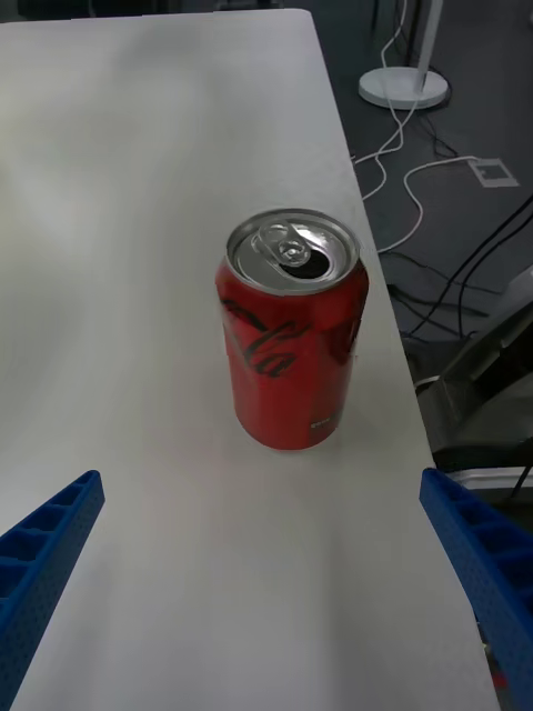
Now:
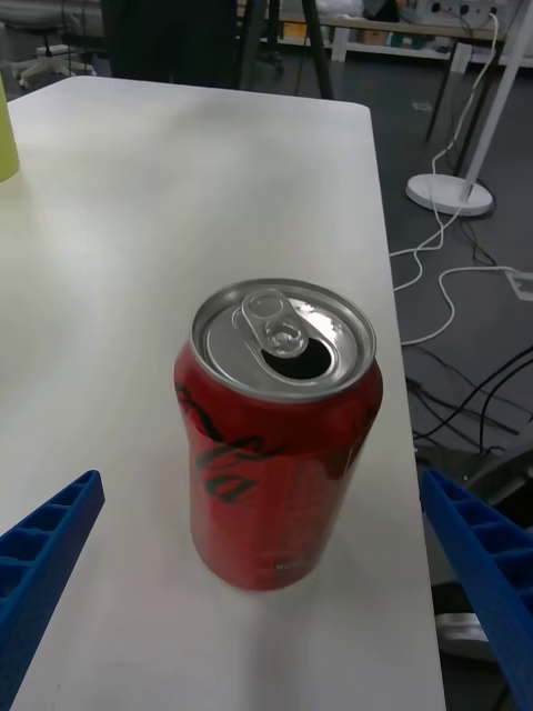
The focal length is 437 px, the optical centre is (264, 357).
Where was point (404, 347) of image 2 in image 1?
[381, 254]
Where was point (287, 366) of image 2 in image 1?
[299, 271]
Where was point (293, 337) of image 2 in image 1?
[299, 251]
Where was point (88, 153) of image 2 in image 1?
[43, 114]
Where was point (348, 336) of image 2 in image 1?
[337, 243]
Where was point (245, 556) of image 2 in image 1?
[287, 419]
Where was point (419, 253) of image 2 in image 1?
[380, 157]
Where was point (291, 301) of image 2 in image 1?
[292, 225]
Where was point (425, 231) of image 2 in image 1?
[384, 132]
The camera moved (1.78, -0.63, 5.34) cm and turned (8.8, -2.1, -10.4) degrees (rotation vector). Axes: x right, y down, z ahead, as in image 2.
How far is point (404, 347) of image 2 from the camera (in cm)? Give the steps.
Match in image 1: (381, 254)
Lens distortion: small
Without the rotation = (381, 254) rotated by (-8.8, 2.1, 10.4) degrees = (406, 346)
Disparity in x = 406 - 404 = 2 px, too small to triangulate
Depth ~ 151.0 cm
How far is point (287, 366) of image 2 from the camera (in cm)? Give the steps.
Match in image 1: (299, 271)
Lens distortion: small
Without the rotation = (299, 271) rotated by (-8.8, 2.1, 10.4) degrees = (323, 348)
Disparity in x = 323 - 287 = 36 px
Pixels from centre = 323 - 264 = 59 px
Depth = (focal length * move right - pixels from centre * move ahead) / disparity = (437 * 1.78 - 59 * 5.34) / 36 = (777.86 - 315.06) / 36 = 462.8 / 36 = 12.9 cm
